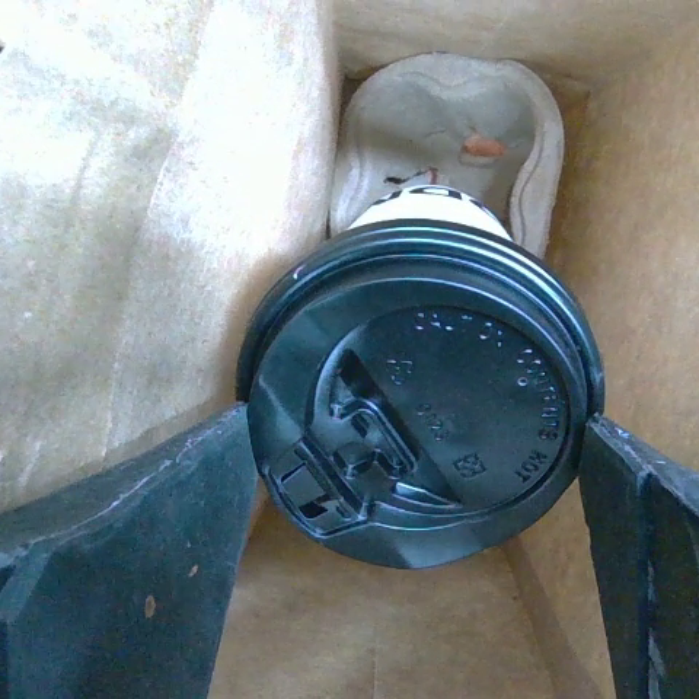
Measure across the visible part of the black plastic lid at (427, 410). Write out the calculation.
True size: about 8.1 cm
Edge pixels: (378, 223), (466, 555)
Size in the image = sqrt((466 - 378)^2 + (555 - 223)^2) = 343 px
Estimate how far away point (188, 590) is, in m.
0.106
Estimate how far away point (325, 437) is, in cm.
13.9
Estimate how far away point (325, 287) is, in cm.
12.8
